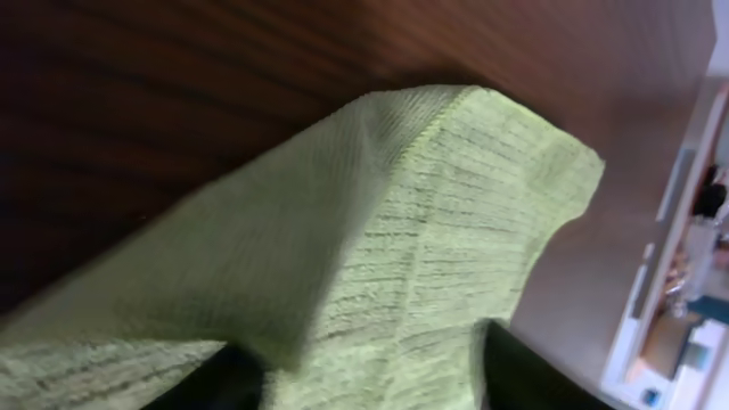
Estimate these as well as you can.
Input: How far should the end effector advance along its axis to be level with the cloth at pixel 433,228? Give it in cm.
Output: Approx. 9.7 centimetres.
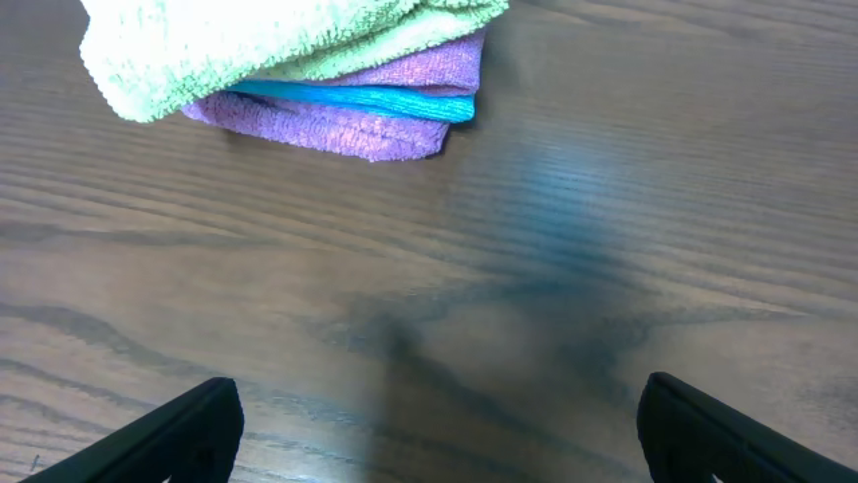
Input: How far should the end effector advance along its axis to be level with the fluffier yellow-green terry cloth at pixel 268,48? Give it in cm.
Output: Approx. 10.7 centimetres.
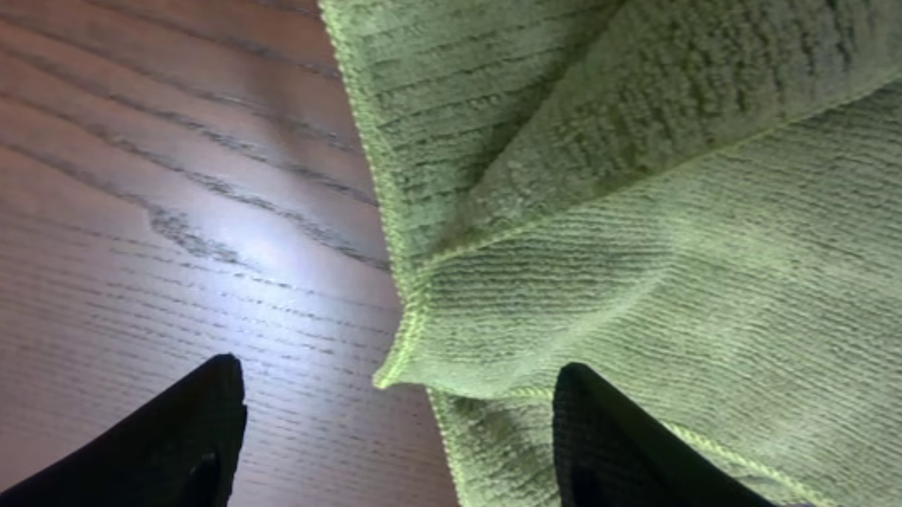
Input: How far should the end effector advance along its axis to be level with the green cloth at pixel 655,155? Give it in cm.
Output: Approx. 2.8 centimetres.
